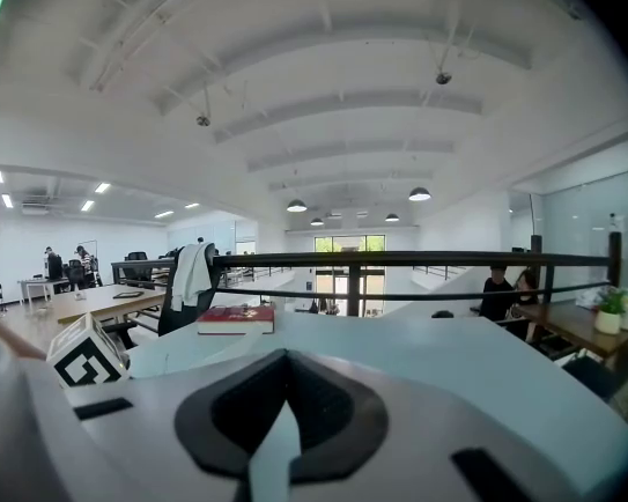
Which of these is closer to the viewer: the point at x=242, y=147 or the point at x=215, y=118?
point at x=215, y=118

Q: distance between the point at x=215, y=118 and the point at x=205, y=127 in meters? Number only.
0.31

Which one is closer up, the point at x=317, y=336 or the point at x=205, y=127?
point at x=317, y=336

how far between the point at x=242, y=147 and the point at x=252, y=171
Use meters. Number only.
0.89

